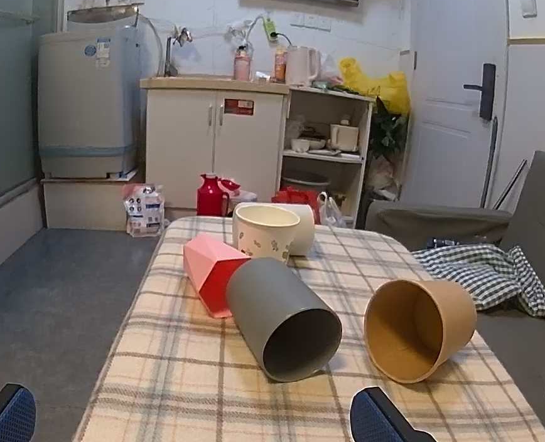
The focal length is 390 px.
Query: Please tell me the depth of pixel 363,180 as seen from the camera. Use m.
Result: 2.363 m
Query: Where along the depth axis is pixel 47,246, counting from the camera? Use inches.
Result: 64.6 in
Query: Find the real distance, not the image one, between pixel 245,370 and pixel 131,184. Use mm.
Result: 1706 mm
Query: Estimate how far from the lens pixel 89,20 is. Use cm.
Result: 191.3 cm
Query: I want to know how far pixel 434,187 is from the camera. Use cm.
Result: 193.3 cm
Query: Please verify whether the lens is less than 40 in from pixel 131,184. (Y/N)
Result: N
